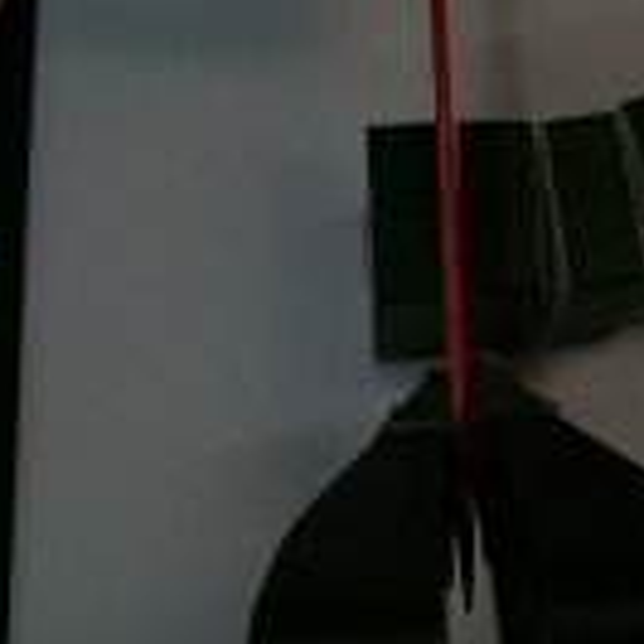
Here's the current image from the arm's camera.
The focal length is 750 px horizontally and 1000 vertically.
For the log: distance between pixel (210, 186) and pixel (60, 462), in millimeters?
75 mm.
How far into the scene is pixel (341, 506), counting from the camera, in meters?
0.090 m.
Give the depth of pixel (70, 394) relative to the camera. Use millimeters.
231 mm.
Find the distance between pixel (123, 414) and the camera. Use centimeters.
22.7 cm.
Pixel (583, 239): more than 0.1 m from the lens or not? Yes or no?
Yes.
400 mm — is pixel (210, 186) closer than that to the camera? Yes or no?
Yes.
